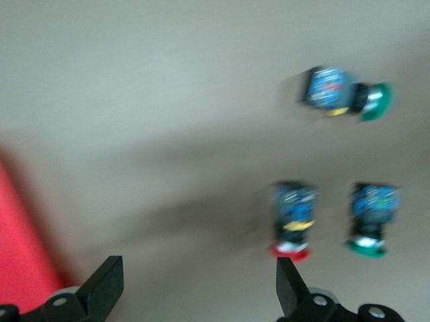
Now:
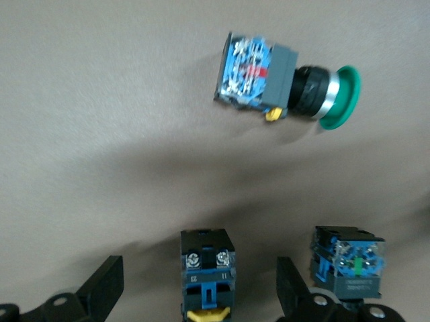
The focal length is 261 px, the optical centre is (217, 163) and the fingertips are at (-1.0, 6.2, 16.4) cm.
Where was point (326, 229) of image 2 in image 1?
[362, 184]
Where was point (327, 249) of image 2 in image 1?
[360, 195]
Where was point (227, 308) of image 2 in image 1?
[310, 221]
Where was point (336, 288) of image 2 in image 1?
[366, 217]
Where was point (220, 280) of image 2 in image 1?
[304, 207]
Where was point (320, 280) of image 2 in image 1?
[354, 215]
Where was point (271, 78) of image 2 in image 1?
[341, 91]
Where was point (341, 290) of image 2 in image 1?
[369, 218]
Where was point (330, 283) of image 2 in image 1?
[362, 214]
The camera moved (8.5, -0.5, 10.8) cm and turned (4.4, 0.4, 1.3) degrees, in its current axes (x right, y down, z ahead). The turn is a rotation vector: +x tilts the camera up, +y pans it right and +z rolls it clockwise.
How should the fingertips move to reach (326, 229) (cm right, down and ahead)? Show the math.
In image 1: (362, 184)
Lens distortion: small, but the parallax is too slight for a reliable depth
Estimated depth ≈ 18.4 cm
Right of the camera = (x − centre x) × depth ÷ focal length = (326 − 217) × 18.4 ÷ 261 = 7.7 cm
Down from the camera = (y − centre y) × depth ÷ focal length = (229 − 163) × 18.4 ÷ 261 = 4.7 cm
From the fingertips = (right, down, depth) − fingertips = (7.7, 4.7, 18.4) − (-1.0, 6.2, 16.4) = (8.7, -1.5, 2.0) cm
Between the fingers? no
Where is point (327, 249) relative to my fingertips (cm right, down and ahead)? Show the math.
In image 1: (360, 195)
Lens distortion: small
With the camera's turn undone = (360, 195) rotated by (-4.4, -0.4, -1.3) degrees = (360, 212)
Parallax in y = 212 − 249 = -37 px
Pixels from centre = 212 − 163 = 49 px
Depth = (focal length × move down − pixels from centre × move ahead) ÷ parallax = (261 × (-0.5) − 49 × 10.8) ÷ (-37) = (-130.5 − 529.2) ÷ (-37) = -659.7 ÷ (-37) = 17.8 cm
Right of the camera = (x − centre x) × depth ÷ focal length = (327 − 217) × 17.8 ÷ 261 = 7.5 cm
Down from the camera = (y − centre y) × depth ÷ focal length = (249 − 163) × 17.8 ÷ 261 = 5.9 cm
From the fingertips = (right, down, depth) − fingertips = (7.5, 5.9, 17.8) − (-1.0, 6.2, 16.4) = (8.5, -0.3, 1.4) cm
Between the fingers? no
